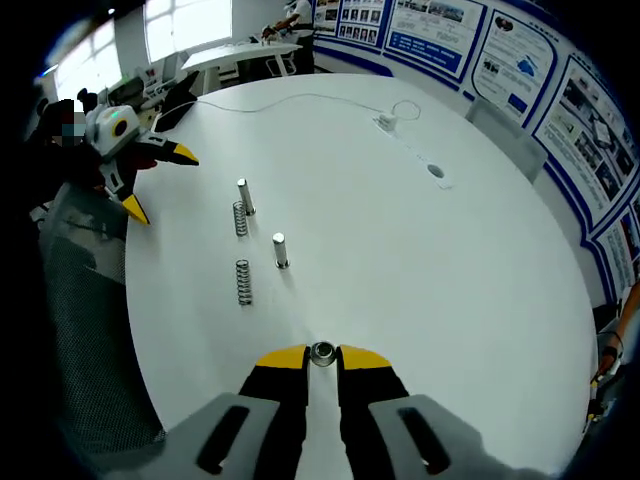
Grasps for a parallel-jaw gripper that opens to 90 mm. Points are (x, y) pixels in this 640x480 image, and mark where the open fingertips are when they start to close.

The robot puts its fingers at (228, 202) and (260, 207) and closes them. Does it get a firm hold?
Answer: Yes

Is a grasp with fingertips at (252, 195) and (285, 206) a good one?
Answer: No

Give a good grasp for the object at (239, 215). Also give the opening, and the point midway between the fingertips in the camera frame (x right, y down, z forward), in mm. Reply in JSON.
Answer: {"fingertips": [[231, 195], [261, 204]], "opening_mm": 48, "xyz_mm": [-101, -61, 255]}

